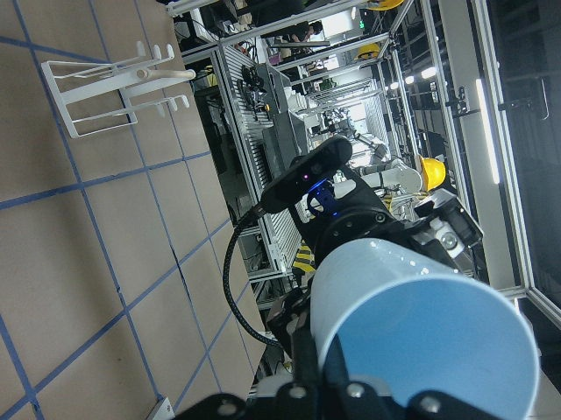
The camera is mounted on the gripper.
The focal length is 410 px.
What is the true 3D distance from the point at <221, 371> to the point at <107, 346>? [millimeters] Around 477 mm.
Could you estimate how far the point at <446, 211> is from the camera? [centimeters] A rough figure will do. Around 22 cm.
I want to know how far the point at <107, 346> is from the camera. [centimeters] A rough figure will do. Around 68 cm.
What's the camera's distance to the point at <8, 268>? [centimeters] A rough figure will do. Around 53 cm.
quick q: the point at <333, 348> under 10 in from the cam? Yes.
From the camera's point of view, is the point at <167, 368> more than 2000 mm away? No.
